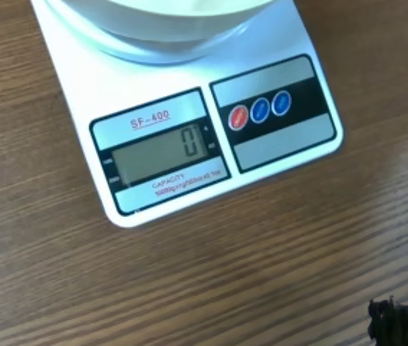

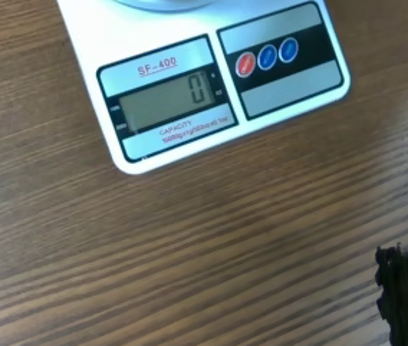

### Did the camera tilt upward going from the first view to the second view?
no

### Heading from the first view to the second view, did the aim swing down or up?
down

